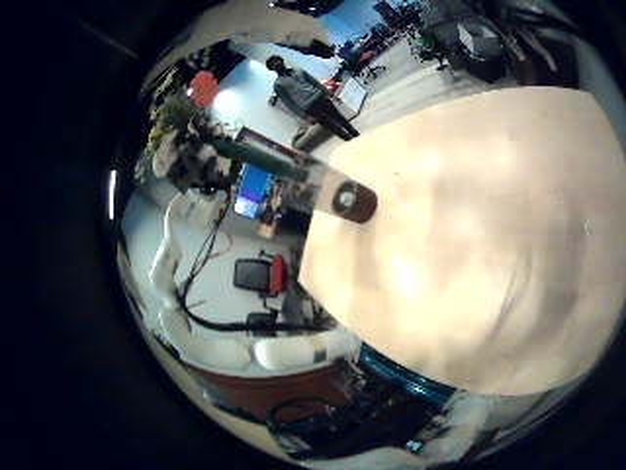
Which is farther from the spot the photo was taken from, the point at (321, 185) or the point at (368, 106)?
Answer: point at (368, 106)
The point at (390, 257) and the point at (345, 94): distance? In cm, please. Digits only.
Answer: 291.6
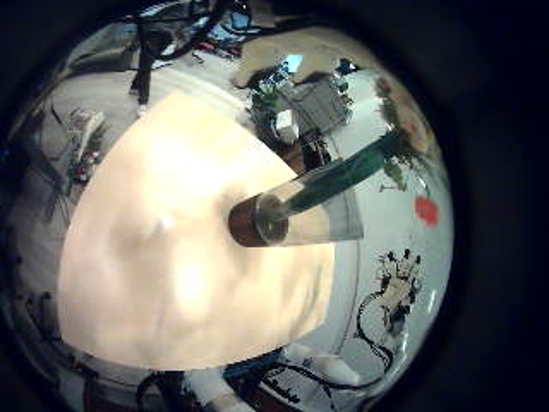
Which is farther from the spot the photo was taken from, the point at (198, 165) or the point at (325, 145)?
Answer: point at (325, 145)
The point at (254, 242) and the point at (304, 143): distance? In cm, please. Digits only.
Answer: 192.8
